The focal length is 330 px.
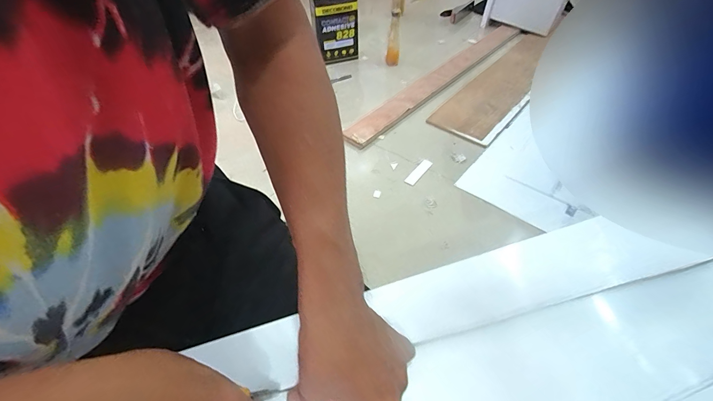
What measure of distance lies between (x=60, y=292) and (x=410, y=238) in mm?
636

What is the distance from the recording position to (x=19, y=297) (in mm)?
164

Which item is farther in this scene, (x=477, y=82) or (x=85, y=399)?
(x=477, y=82)

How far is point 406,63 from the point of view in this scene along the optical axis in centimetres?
144.3

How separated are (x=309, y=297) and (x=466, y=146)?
2.626ft

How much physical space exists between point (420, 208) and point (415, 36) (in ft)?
3.651

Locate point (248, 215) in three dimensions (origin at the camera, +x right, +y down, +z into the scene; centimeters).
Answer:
(-15.0, 2.1, 45.3)

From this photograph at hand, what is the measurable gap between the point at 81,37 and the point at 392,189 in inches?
28.23

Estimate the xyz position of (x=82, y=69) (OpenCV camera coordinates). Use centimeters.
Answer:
(-13.3, -6.3, 15.8)

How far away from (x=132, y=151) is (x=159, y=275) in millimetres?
217

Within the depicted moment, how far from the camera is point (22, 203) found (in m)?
0.144

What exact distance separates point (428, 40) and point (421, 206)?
1.040 m

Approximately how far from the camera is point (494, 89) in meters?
1.109

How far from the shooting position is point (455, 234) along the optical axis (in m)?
0.737

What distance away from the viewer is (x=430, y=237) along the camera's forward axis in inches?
29.24

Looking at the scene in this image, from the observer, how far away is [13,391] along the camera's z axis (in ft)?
0.560

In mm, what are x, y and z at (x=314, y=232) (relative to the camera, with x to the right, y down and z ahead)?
(-31, 23, 241)

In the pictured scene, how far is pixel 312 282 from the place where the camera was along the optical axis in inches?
9.39

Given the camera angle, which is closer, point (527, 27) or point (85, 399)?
point (85, 399)

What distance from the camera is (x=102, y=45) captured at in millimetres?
156

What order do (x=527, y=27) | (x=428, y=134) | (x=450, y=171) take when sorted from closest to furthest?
(x=450, y=171) < (x=428, y=134) < (x=527, y=27)

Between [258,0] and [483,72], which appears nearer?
[258,0]

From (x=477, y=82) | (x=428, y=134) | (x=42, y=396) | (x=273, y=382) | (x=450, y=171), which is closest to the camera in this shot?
(x=42, y=396)
